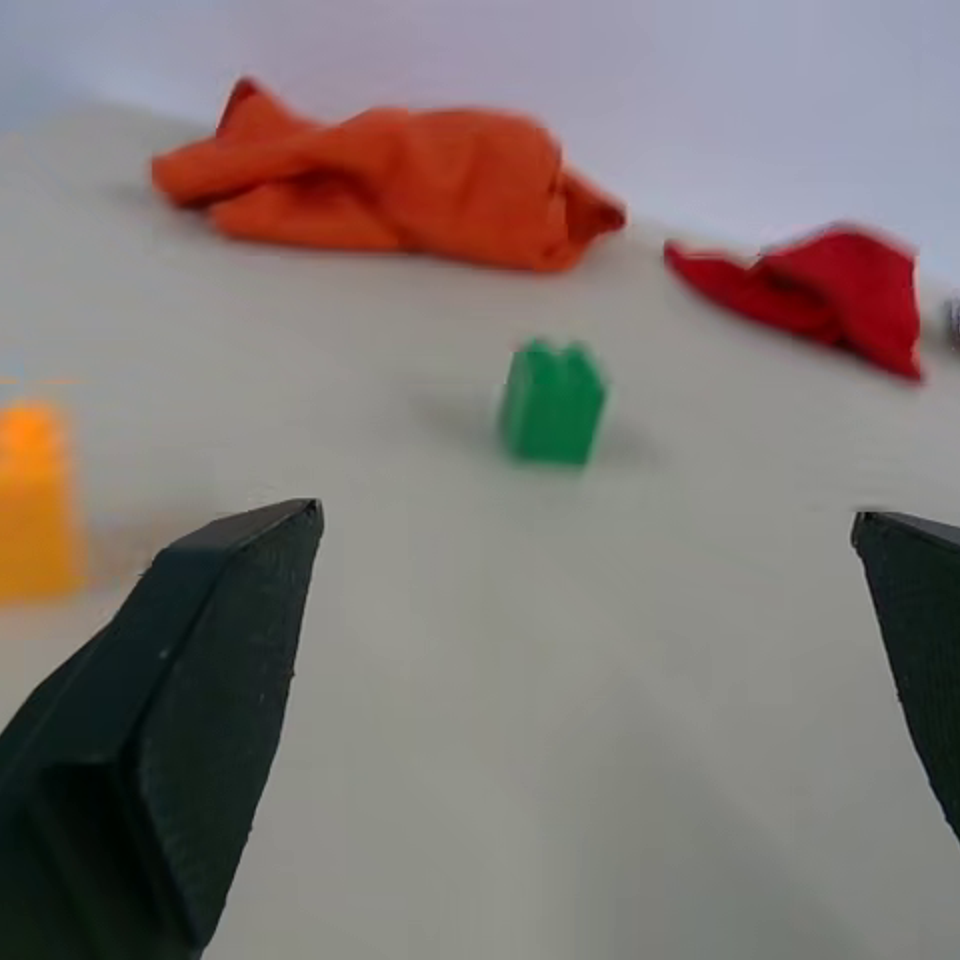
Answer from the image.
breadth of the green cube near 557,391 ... 40 millimetres.
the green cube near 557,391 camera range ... 293 millimetres.
